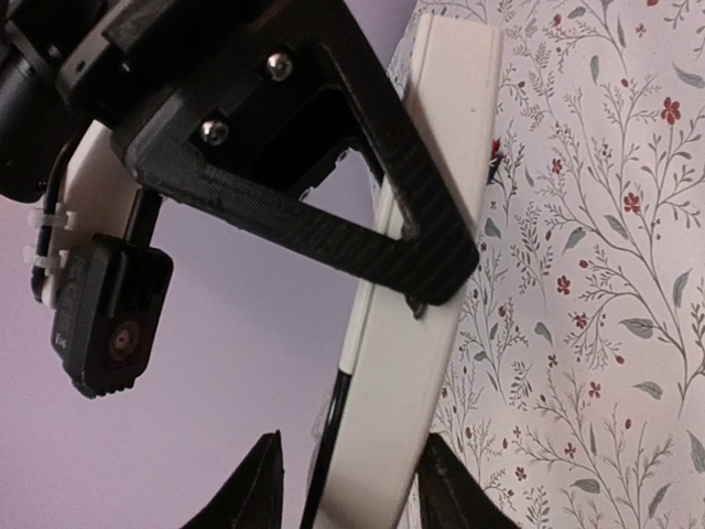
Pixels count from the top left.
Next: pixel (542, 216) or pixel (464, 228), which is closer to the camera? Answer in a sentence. In this photo, of pixel (542, 216) and pixel (464, 228), the one closer to the camera is pixel (464, 228).
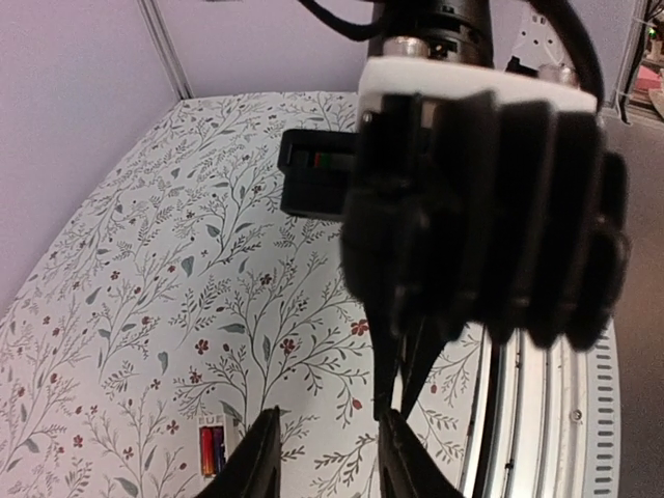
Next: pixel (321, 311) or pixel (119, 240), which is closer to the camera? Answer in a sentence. In this photo, of pixel (321, 311) and pixel (119, 240), the one closer to the camera is pixel (321, 311).
